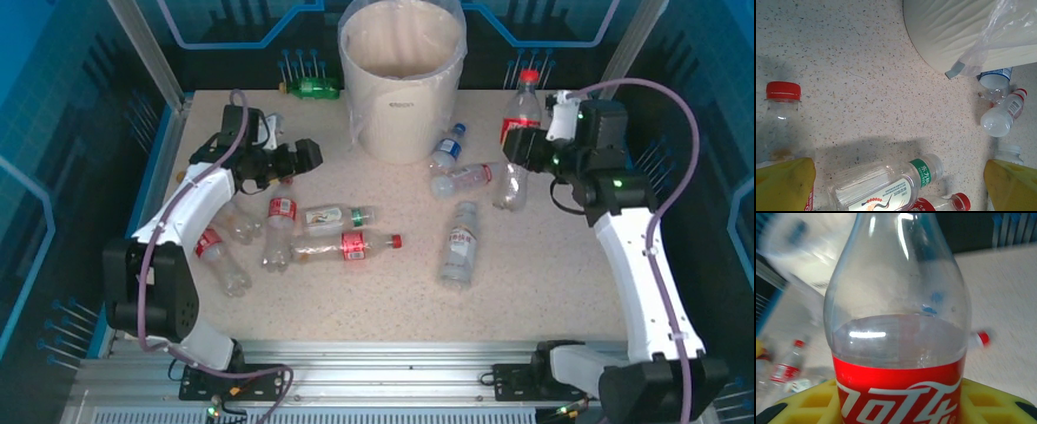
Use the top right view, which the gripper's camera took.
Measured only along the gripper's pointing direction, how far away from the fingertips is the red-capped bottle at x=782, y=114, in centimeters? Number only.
7.8
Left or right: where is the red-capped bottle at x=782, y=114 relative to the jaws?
left
